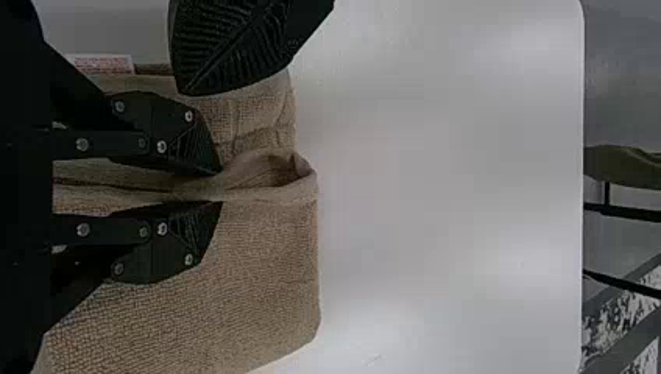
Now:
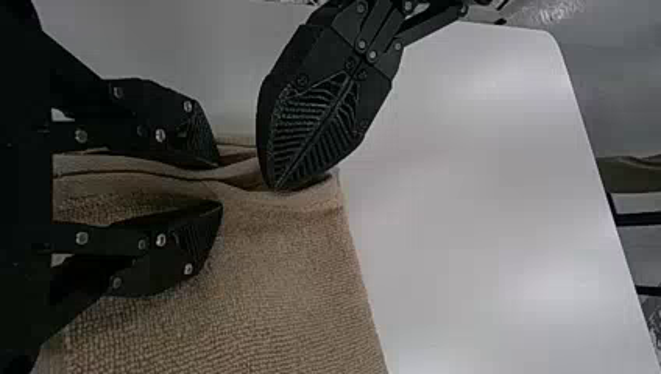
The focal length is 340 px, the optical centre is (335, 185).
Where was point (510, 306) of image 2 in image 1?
[443, 281]
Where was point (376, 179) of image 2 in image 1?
[320, 132]
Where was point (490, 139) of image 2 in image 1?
[468, 108]
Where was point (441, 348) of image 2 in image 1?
[357, 310]
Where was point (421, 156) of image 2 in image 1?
[381, 115]
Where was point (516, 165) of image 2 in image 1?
[492, 142]
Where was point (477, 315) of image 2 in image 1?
[405, 285]
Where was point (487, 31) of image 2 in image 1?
out of view
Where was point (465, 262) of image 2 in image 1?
[404, 233]
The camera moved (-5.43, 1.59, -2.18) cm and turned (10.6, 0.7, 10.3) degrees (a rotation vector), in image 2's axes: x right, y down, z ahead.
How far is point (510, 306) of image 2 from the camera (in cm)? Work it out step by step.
Match in image 1: (443, 281)
Lens distortion: small
With the camera's turn undone = (443, 281) rotated by (-10.6, -0.7, -10.3) degrees = (468, 330)
Shift in x = 468 - 510 = -42 px
Pixels from centre = 468 - 335 = 133 px
Depth = (focal length * move right - pixels from centre * move ahead) / shift = (340 * (-5.43) - 133 * (-2.18)) / (-42) = (-1846.2 - (-289.94)) / (-42) = -1556.26 / (-42) = 37.1 cm
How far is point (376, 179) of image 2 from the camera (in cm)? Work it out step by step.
Match in image 1: (320, 132)
Lens distortion: small
With the camera's turn undone = (320, 132) rotated by (-10.6, -0.7, -10.3) degrees = (312, 199)
Shift in x = 312 - 376 = -64 px
Pixels from centre = 312 - 335 = -23 px
Depth = (focal length * move right - pixels from centre * move ahead) / shift = (340 * (-5.43) - (-23) * (-2.18)) / (-64) = (-1846.2 - 50.14) / (-64) = -1896.34 / (-64) = 29.6 cm
